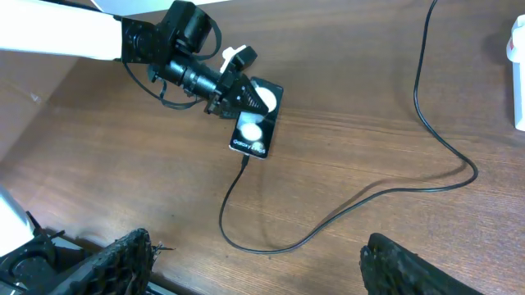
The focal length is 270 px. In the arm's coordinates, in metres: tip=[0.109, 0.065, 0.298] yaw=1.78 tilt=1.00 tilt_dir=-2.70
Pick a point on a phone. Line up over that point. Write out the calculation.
Phone: at (250, 142)
Going straight down, the gripper lands at: (338, 287)
Error right in the image ≈ -0.124 m
Error up in the image ≈ 0.239 m
Image right, in the arm's axes = (cos(yaw), sin(yaw)) = (cos(1.78), sin(1.78)) = (-0.208, 0.978)
Image up, in the arm's axes = (-sin(yaw), cos(yaw)) = (-0.978, -0.208)
Move = error right × image right + error up × image up = -0.124 × (-0.208, 0.978) + 0.239 × (-0.978, -0.208) = (-0.208, -0.171) m
New position = tip + move = (0.109, 0.065) + (-0.208, -0.171) = (-0.099, -0.106) m
Distance to move = √((-0.208)² + (-0.171)²) = 0.269 m
Already lined up (within 0.02 m)? 0.269 ≥ 0.02, so no
